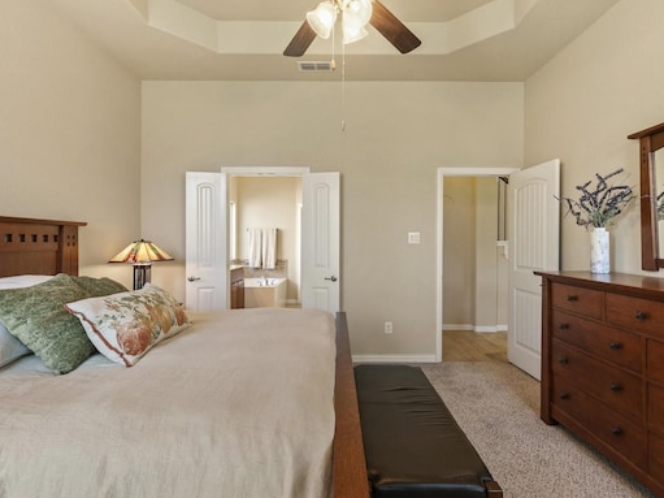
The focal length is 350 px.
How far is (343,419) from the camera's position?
1082 millimetres

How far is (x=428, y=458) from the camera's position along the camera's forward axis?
1168 mm

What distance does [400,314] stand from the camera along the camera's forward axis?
368 cm

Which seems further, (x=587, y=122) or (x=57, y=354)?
(x=587, y=122)

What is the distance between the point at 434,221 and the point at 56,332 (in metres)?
3.16

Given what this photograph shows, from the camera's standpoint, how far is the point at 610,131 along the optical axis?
2.47m

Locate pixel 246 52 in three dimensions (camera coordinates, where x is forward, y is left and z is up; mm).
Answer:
(3078, 751, 1734)

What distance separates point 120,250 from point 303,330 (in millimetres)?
2428

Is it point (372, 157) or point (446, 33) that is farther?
point (372, 157)

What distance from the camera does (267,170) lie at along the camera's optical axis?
365 cm

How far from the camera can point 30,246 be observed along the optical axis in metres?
2.21

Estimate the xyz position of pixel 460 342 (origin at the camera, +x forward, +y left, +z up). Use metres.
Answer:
(4.37, -1.61, -1.16)

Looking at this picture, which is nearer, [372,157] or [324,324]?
[324,324]

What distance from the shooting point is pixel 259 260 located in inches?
267

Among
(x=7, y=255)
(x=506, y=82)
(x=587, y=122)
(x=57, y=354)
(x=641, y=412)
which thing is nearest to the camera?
(x=57, y=354)

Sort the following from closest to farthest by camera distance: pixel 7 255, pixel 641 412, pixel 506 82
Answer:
pixel 641 412 → pixel 7 255 → pixel 506 82

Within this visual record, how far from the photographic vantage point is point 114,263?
3142mm

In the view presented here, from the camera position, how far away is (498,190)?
15.9 feet

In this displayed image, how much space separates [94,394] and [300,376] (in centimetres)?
63

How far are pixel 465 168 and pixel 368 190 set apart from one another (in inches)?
40.9

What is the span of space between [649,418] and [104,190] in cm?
398

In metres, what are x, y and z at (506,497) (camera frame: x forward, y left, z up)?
(1.74, -0.86, -1.22)

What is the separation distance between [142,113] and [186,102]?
46cm
